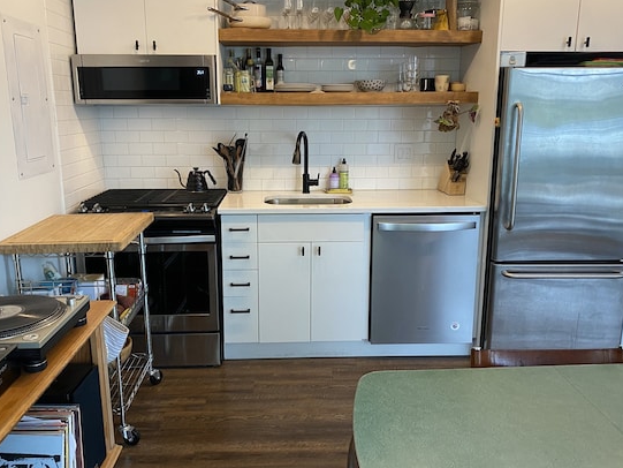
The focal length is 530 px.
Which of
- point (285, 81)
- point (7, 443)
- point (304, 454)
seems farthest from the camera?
point (285, 81)

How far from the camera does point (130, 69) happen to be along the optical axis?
2.98 metres

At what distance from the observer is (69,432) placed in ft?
4.91

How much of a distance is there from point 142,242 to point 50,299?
0.99m

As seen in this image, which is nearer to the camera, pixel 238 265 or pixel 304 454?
pixel 304 454

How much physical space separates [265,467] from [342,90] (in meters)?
2.14

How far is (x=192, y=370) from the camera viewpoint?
308 cm

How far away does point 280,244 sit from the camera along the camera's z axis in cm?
300

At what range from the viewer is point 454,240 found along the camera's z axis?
9.88 feet

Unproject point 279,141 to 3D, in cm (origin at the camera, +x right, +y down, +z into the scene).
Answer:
(-21, -61, 350)

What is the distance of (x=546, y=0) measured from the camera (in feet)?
9.12

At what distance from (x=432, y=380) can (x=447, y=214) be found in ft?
5.64

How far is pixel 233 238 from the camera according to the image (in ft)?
9.78

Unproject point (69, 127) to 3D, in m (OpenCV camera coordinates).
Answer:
(-1.35, -0.59, 2.95)

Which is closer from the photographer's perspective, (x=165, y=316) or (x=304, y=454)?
(x=304, y=454)

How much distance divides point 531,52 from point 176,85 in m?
1.98

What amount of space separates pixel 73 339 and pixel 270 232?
4.91ft

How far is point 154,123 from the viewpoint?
3416 millimetres

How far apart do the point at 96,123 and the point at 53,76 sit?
0.62 m

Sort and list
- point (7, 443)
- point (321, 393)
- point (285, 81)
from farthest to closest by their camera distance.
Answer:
1. point (285, 81)
2. point (321, 393)
3. point (7, 443)

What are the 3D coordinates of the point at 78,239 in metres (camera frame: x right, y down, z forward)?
(-0.92, 0.02, 2.11)

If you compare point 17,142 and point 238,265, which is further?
point 238,265

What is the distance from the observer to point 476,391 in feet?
4.45
